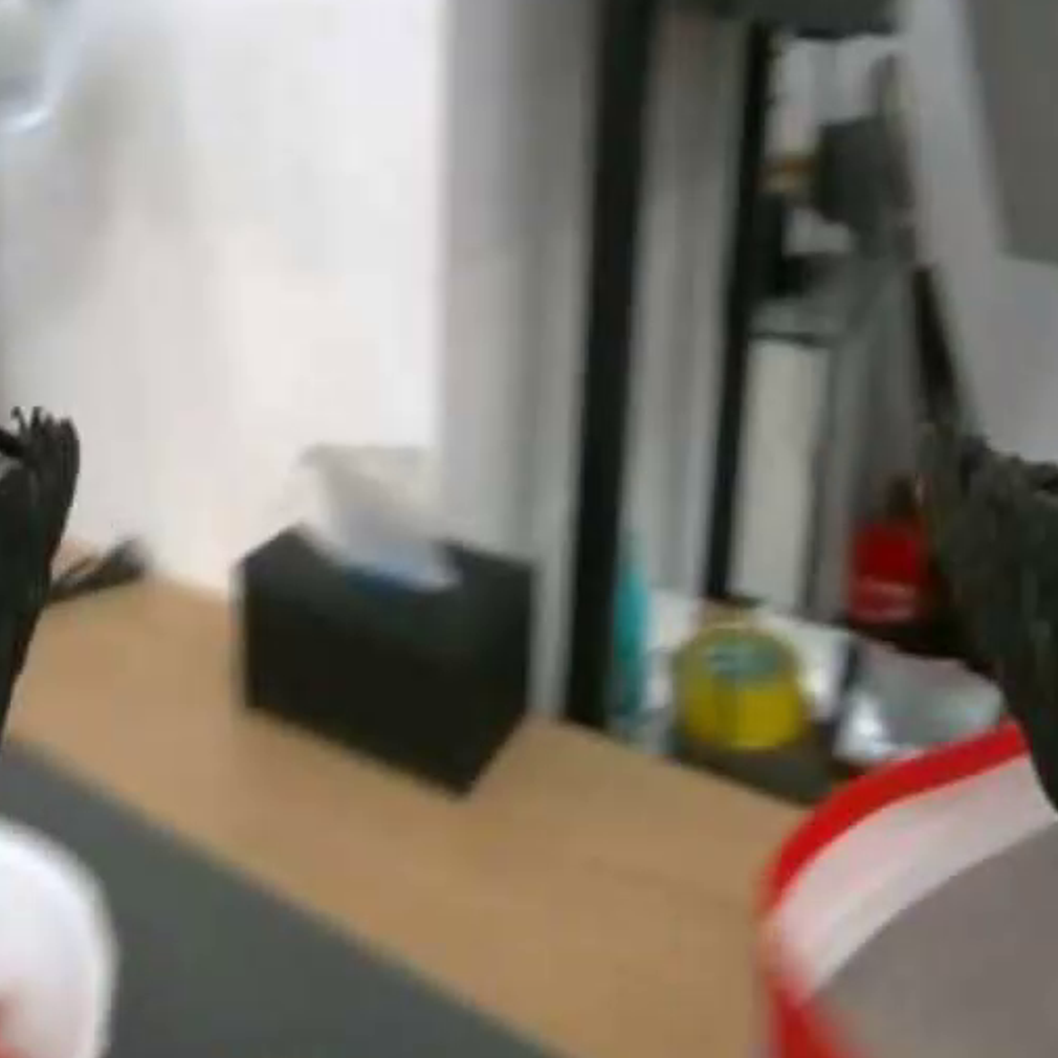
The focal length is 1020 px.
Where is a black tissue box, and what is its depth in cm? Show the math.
Location: (415, 679)
Opposite edges: (242, 648), (528, 675)
Size in the image = sqrt((528 - 242)**2 + (675 - 648)**2) = 287 px
Physical size ~ 21.8 cm
Depth = focal length * physical size / size in the image = 1020 * 21.8 / 287 = 77.5 cm
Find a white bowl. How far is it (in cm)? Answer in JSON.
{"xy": [17, 935], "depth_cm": 49.8}
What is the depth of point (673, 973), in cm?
57.9
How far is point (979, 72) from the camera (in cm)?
173.0
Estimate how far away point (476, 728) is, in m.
0.713
